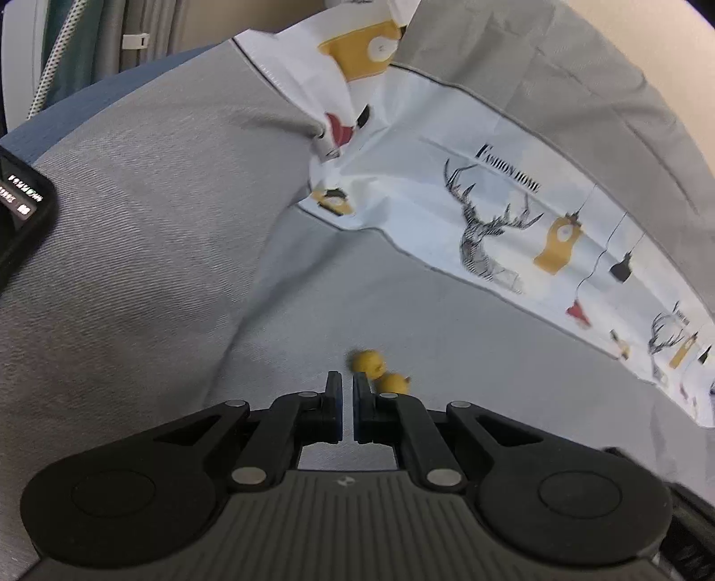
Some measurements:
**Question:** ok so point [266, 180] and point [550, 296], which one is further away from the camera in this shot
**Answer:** Point [550, 296]

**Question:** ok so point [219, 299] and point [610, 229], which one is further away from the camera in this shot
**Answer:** Point [610, 229]

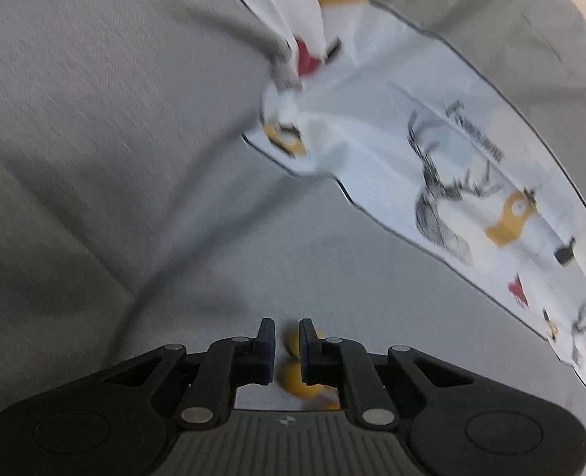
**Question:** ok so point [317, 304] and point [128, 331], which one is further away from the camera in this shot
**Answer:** Point [317, 304]

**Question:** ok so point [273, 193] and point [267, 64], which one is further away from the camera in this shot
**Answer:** Point [273, 193]

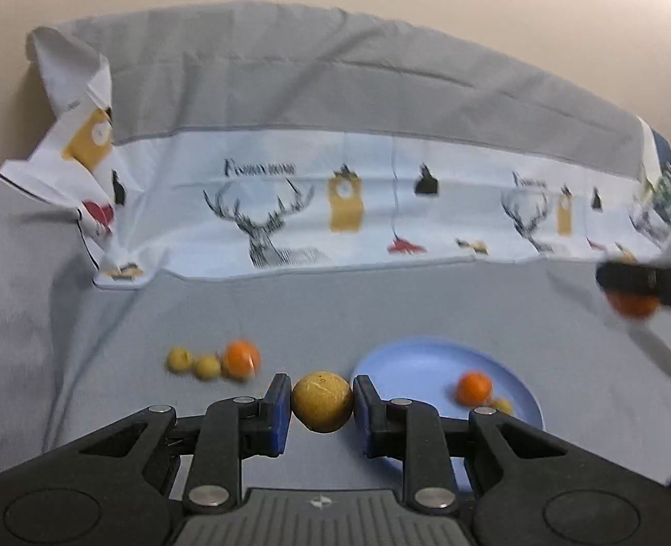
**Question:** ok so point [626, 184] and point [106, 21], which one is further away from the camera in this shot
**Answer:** Point [626, 184]

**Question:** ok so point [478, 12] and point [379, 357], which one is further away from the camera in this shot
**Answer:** Point [478, 12]

